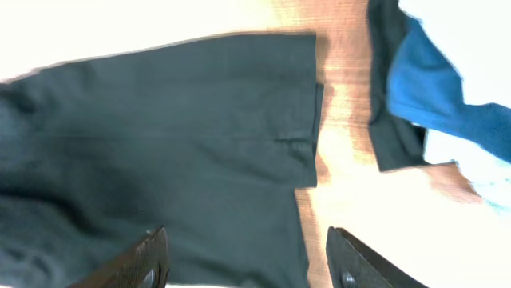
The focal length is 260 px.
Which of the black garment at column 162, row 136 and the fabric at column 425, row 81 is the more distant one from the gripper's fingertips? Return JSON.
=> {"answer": "black garment"}
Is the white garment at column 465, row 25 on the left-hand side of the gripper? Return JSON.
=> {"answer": false}
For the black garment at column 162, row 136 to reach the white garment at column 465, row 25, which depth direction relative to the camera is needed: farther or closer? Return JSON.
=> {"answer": "closer"}
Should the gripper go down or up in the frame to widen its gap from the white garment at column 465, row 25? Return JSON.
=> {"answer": "down"}
